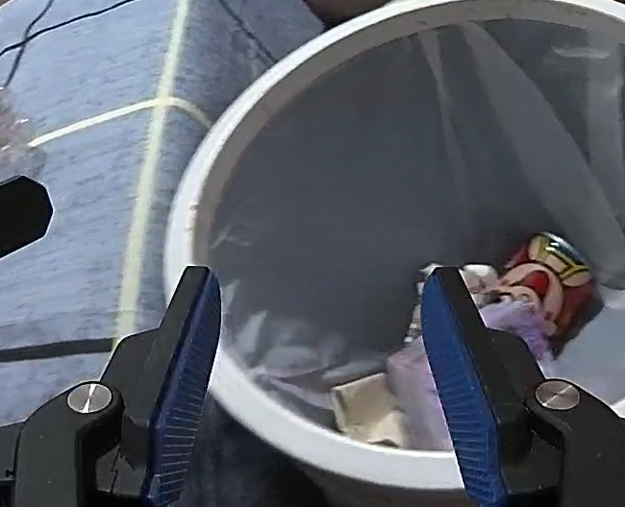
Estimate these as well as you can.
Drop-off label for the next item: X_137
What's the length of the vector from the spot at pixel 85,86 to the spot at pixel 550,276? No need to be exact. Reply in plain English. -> I'd say 12 inches.
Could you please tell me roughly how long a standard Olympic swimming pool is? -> 50 metres
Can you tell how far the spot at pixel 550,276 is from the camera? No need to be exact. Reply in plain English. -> I'd estimate 12 inches.
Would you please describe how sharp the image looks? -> Somewhat soft and slightly blurry
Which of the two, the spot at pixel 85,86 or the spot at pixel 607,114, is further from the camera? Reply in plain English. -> The spot at pixel 85,86, I'd say.
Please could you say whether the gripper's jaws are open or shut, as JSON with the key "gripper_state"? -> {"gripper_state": "open"}
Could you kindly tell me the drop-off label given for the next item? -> X_137
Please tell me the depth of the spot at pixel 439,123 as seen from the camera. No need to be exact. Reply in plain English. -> Depth: 12 inches.
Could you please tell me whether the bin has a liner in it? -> Yes, there is a translucent liner inside the bin.
